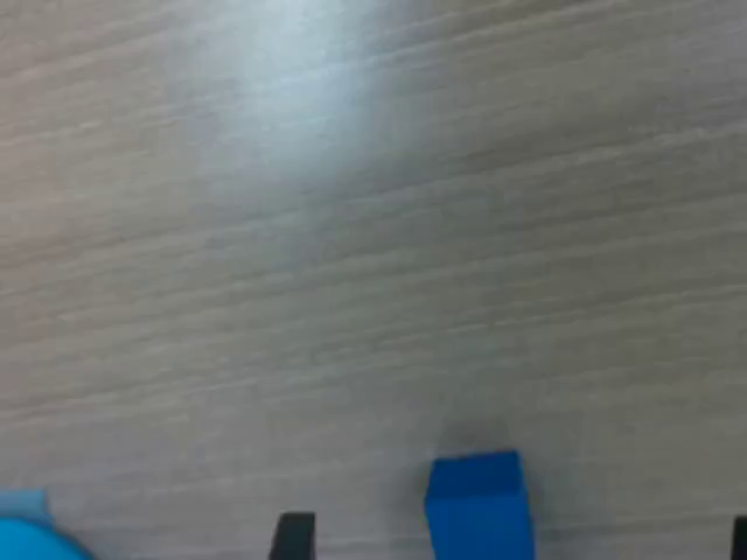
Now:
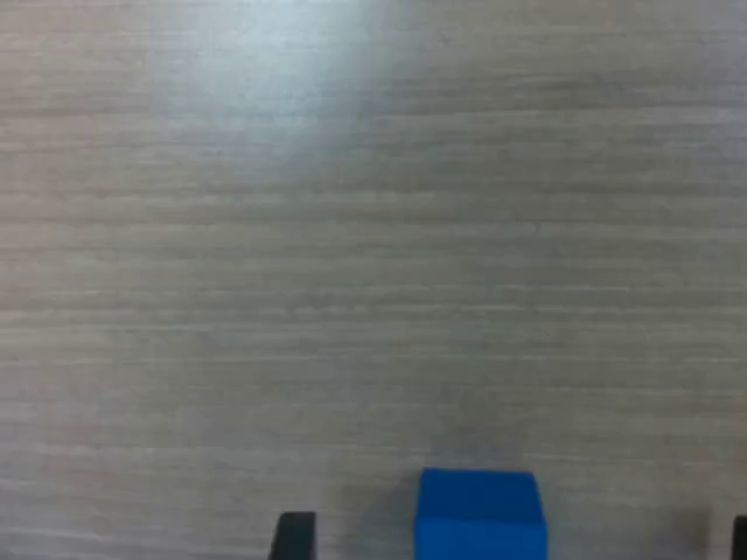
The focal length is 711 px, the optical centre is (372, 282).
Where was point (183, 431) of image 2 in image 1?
[249, 457]
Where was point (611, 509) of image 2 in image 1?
[583, 471]
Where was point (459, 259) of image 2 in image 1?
[432, 298]
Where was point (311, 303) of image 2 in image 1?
[327, 348]
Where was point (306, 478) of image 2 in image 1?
[347, 480]
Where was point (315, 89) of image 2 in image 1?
[301, 187]
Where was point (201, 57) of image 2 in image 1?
[213, 178]
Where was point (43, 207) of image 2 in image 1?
[118, 306]
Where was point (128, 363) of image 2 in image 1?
[200, 412]
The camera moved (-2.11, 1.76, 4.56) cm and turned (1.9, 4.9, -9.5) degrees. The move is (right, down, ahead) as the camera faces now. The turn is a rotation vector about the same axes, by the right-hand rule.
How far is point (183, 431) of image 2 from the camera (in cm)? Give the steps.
In image 1: (249, 457)
Lens distortion: small
Corrected for the turn = (249, 457) rotated by (-1.9, -4.9, 9.5) degrees = (154, 457)
Parallax in x = 154 - 183 = -29 px
Pixels from centre = 154 - 372 = -218 px
Depth = (focal length * move right - pixels from centre * move ahead) / parallax = (711 * (-2.11) - (-218) * 4.56) / (-29) = (-1500.21 - (-994.08)) / (-29) = -506.13 / (-29) = 17.5 cm
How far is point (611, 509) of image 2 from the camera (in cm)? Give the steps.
In image 1: (583, 471)
Lens distortion: small
Corrected for the turn = (583, 471) rotated by (-1.9, -4.9, 9.5) degrees = (485, 520)
Parallax in x = 485 - 611 = -126 px
Pixels from centre = 485 - 372 = 113 px
Depth = (focal length * move right - pixels from centre * move ahead) / parallax = (711 * (-2.11) - 113 * 4.56) / (-126) = (-1500.21 - 515.28) / (-126) = -2015.49 / (-126) = 16.0 cm
